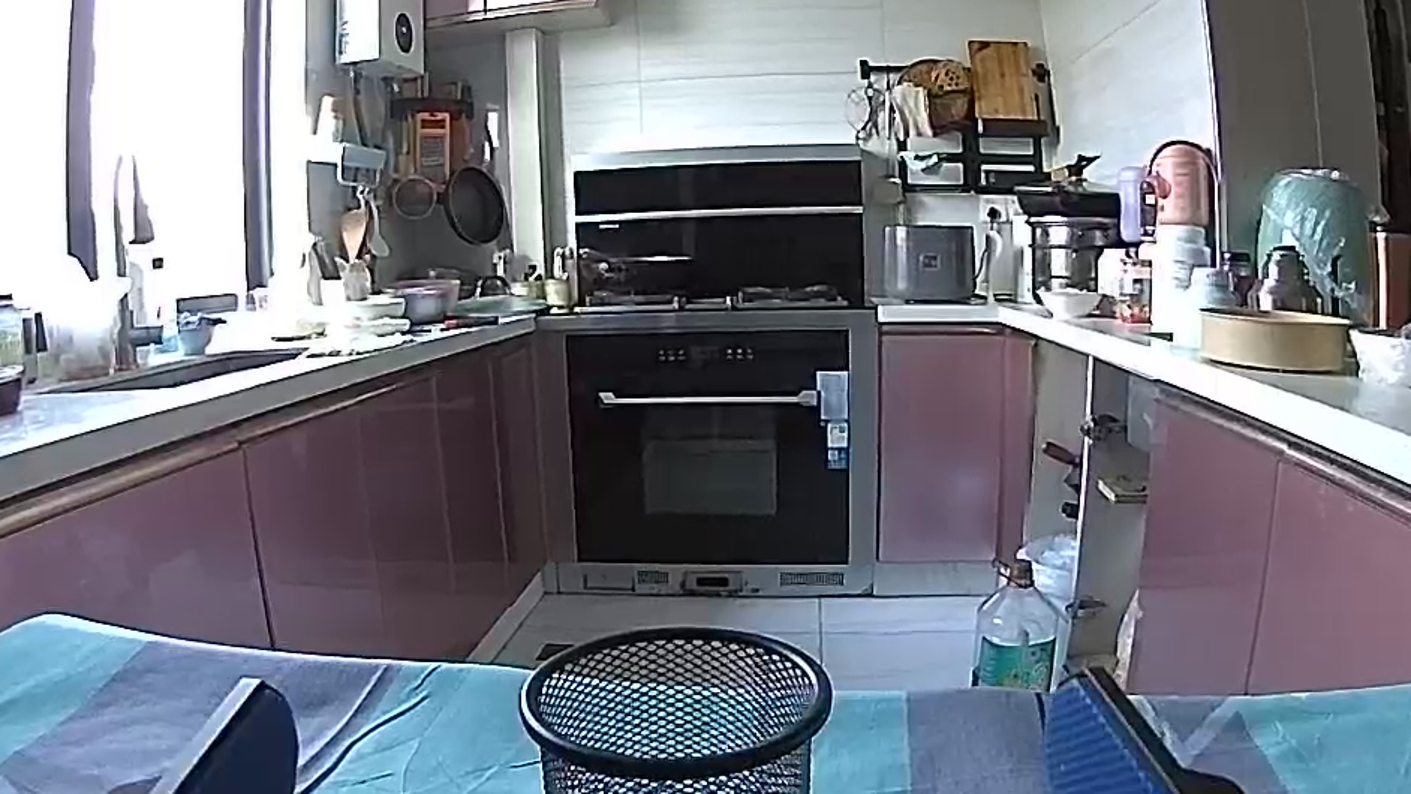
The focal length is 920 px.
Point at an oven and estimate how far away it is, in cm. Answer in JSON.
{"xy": [721, 439], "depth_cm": 240.6}
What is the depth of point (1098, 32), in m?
2.077
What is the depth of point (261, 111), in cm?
219.2
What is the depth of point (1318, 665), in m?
0.711
